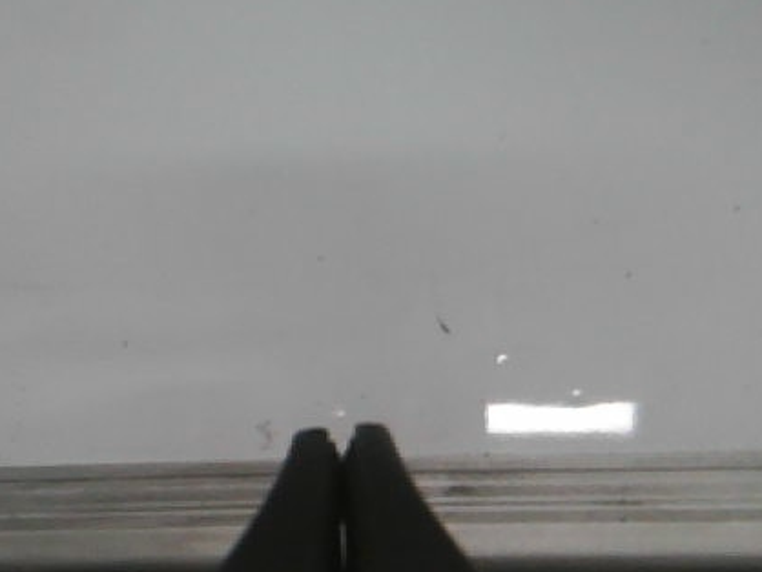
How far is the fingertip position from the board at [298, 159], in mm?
The board at [298, 159] is 86 mm away.
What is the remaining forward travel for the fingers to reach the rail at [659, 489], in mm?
Something like 43 mm.
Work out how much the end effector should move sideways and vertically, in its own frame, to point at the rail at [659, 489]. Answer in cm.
In the tool frame, pointing the fingers straight at the rail at [659, 489] calls for a shift of 6.0 cm to the right and 3.0 cm down.
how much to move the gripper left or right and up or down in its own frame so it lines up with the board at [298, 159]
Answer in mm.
The gripper should go 8 mm to the left and 23 mm up.
